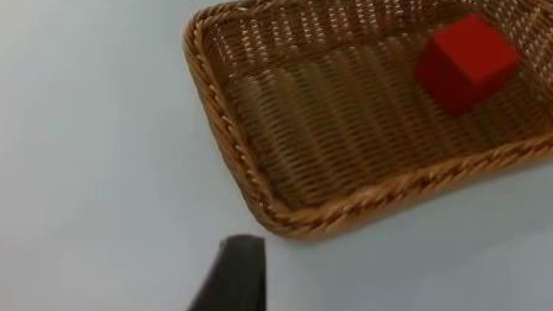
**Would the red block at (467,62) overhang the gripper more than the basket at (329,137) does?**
No

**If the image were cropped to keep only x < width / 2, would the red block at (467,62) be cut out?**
Yes

